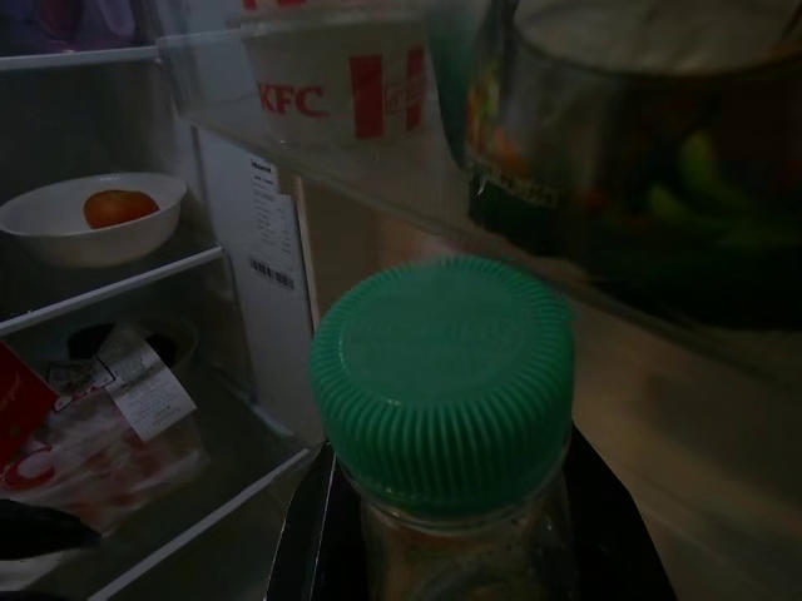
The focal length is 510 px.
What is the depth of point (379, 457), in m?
0.06
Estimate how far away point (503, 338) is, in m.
0.06
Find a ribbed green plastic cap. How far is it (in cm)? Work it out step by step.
Pixel: (444, 357)
Edges: (313, 387), (572, 387)
Span in the image = 572 - 313 = 259 px
Actual span: about 3.2 cm
Distance = focal length * actual span / span in the image = 510 * 3.2 / 259 = 6.3 cm
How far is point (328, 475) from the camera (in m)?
0.07
